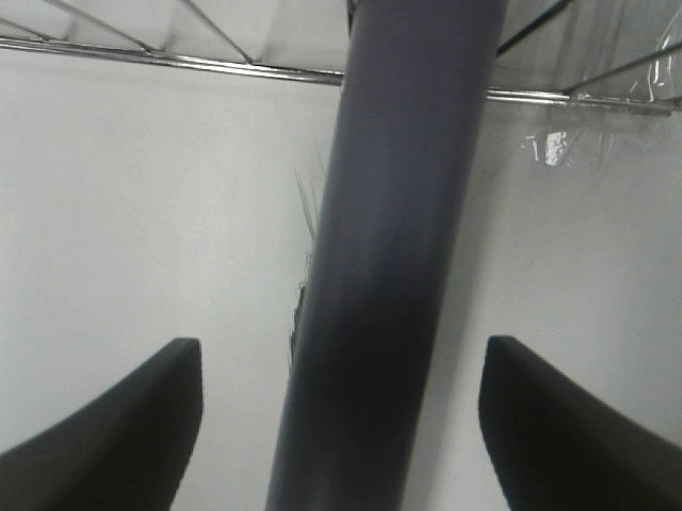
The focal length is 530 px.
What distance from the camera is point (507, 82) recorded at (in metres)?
0.188

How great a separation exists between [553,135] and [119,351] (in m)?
0.189

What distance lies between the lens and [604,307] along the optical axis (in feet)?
0.668

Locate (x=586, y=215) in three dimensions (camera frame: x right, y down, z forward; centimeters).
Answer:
(9.0, -0.8, 19.7)

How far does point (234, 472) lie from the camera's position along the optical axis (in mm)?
230

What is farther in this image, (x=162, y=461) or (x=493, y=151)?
(x=493, y=151)

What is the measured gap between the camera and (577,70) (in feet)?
0.609

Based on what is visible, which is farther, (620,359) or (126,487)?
(620,359)

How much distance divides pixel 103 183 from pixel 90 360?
0.075 meters

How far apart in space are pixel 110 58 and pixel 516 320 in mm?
181

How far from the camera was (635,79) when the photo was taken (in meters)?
0.185

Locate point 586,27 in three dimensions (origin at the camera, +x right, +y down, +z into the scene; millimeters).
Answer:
(83, -71, 183)

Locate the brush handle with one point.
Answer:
[388,266]

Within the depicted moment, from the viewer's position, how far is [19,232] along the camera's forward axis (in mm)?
212

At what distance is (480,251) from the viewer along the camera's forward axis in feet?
0.663

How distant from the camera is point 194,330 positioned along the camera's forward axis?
0.217 metres

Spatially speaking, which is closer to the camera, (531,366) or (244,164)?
(531,366)

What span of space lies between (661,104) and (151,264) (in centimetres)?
19.6
